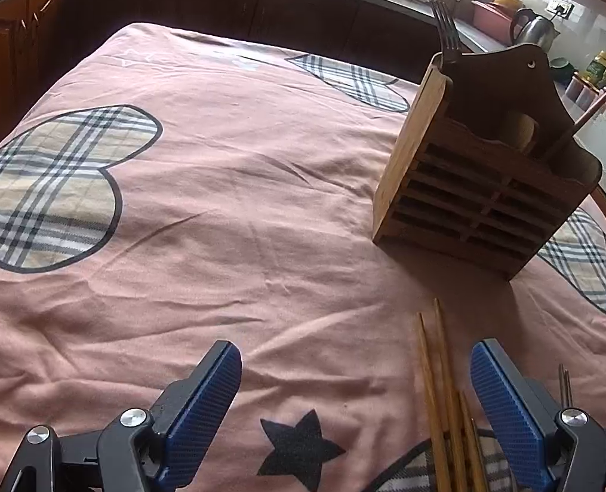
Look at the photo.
Find the depth of the fork at [445, 31]. Answer in millimeters. Return JSON. Answer: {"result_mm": 214}
how far the point at [308, 118] from the light chopsticks at [437, 432]
Answer in millimeters. Return JSON. Answer: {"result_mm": 329}
Where along the depth axis is the light chopsticks at [437, 432], counting from the camera in millimeters? Return JSON. Answer: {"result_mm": 184}
Which is nearer in depth, the wooden holder at [480, 189] or the pink cloth at [226, 189]? Return JSON. Answer: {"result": "wooden holder"}
What's the distance between the pink cloth at [226, 189] and the wooden holder at [480, 189] in millimeters? Return JSON. Answer: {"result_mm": 191}
How far are the fork at [445, 31] and the point at [570, 143] from each other in millimeters? Return JSON. Answer: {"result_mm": 143}
Let me know the depth of the point at [218, 7]. Answer in millimeters. Return JSON. Answer: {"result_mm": 1089}
